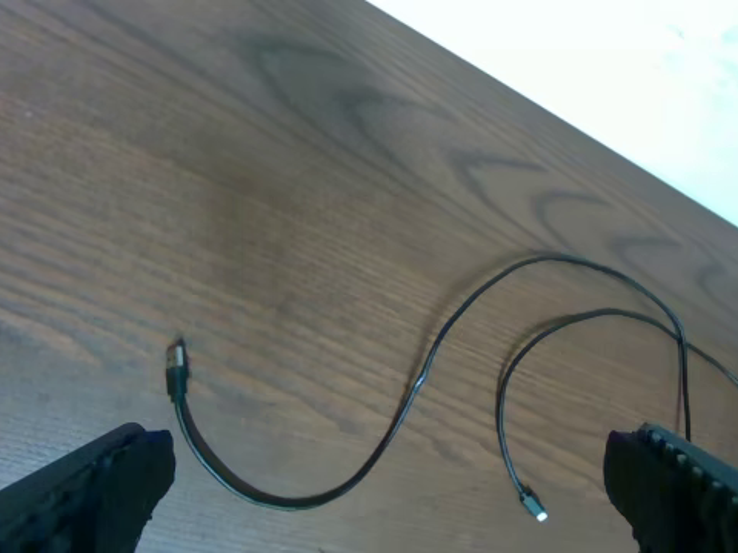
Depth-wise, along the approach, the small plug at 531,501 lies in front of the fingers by 223 millimeters.
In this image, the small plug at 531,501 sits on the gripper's right.
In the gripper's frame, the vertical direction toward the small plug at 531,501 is down.
